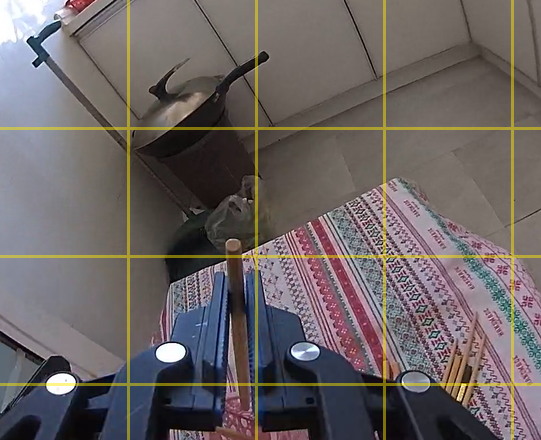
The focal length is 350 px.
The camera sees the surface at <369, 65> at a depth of 106.6 cm.
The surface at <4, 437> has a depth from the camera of 4.3 cm.
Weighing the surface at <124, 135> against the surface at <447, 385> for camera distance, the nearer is the surface at <447, 385>.
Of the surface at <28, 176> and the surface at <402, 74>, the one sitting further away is the surface at <402, 74>.
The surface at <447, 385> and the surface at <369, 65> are 102.6 cm apart.
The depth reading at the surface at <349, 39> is 99.9 cm.
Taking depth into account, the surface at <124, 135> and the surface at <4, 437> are 113.4 cm apart.
